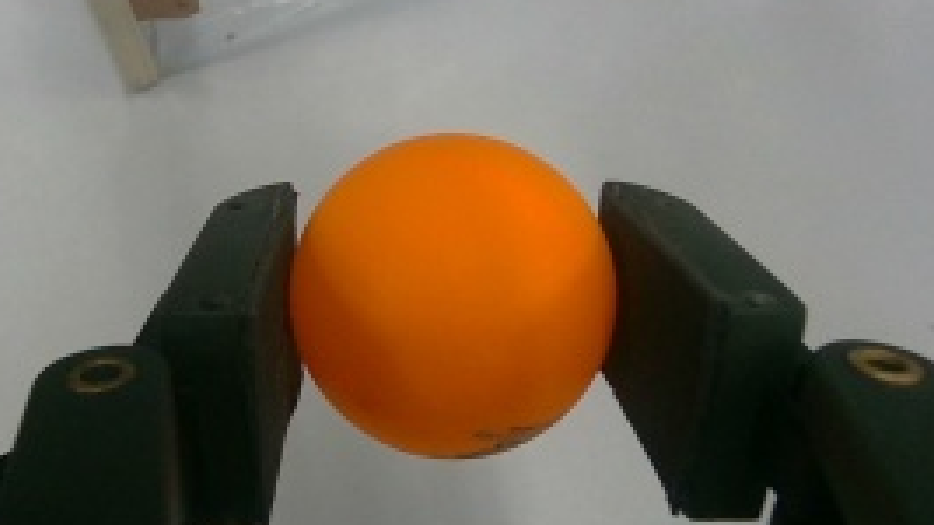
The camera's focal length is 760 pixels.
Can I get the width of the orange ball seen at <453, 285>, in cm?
4.0cm
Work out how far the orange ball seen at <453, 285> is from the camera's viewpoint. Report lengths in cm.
8.9cm
